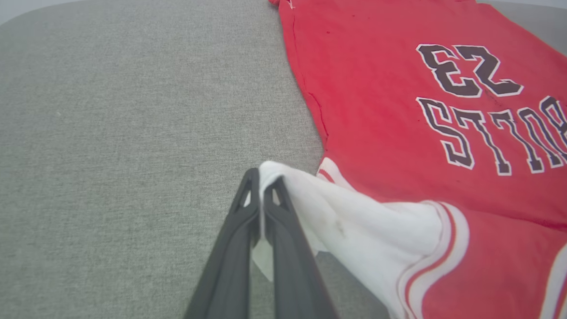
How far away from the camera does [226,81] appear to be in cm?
21.1

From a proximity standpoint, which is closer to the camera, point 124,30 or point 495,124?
point 495,124

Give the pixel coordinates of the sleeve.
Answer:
[351, 223]

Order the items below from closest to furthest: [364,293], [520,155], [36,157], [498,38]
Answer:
1. [364,293]
2. [36,157]
3. [520,155]
4. [498,38]

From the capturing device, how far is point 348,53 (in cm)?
24.6

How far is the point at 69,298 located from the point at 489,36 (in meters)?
0.481

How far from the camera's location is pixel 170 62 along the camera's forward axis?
0.728 feet

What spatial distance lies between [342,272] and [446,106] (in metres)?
0.174

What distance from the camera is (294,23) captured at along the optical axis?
0.898 feet

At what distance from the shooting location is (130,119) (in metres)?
0.183

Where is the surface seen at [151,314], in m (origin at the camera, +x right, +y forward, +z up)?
(-0.073, 0.125, -0.086)

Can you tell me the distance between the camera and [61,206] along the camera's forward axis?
0.476 feet

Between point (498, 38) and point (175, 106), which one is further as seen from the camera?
point (498, 38)

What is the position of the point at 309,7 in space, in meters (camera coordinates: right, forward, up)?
(0.034, 0.304, 0.199)

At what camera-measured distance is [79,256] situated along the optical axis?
0.133 metres

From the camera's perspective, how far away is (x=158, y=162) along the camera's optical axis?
6.51 inches

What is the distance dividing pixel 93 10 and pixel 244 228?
0.390 m

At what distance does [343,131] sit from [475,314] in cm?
14.0
